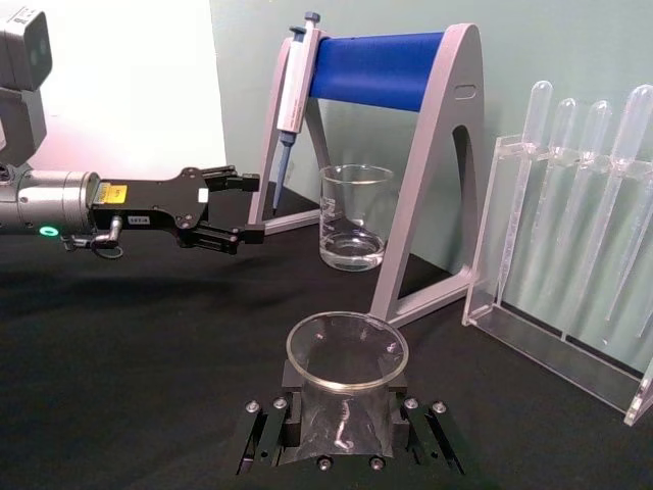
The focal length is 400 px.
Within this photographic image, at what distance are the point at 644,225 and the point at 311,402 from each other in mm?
313

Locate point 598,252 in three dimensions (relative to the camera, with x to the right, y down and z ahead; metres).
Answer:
(0.240, 0.006, 0.348)

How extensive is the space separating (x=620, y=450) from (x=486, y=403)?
0.290ft

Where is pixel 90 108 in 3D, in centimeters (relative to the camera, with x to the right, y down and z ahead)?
(-51.0, -29.9, 86.9)

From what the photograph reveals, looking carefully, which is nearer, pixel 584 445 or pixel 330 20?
pixel 584 445

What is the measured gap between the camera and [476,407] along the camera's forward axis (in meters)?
0.310

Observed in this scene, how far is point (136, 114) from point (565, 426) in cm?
97.7

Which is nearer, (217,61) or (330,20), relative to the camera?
(330,20)

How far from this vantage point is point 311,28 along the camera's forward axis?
459mm

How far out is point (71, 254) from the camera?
0.538 metres

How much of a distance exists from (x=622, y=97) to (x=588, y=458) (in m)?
0.272

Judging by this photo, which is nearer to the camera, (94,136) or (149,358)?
(149,358)

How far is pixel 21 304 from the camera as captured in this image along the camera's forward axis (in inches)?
16.95

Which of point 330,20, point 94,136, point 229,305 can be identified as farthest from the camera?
point 94,136

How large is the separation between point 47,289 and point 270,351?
0.288 m

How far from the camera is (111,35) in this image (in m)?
0.836

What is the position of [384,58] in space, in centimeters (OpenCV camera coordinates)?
(5.9, -18.3, 39.2)

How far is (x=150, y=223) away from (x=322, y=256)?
230 mm

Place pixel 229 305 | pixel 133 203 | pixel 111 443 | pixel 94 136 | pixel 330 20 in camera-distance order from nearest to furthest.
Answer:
pixel 111 443, pixel 133 203, pixel 229 305, pixel 330 20, pixel 94 136

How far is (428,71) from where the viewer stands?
1.147 ft

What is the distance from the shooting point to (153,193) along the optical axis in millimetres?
362

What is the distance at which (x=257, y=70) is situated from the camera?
0.811 meters

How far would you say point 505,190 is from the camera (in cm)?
35.6
